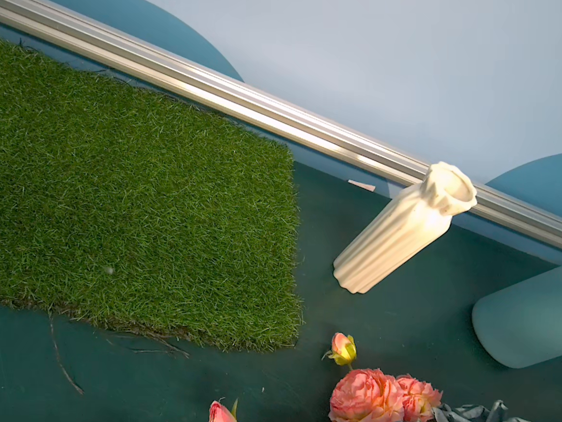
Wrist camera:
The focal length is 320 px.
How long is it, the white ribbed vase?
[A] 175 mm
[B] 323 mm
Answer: [A]
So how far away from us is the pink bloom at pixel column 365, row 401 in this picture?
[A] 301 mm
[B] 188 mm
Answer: [A]
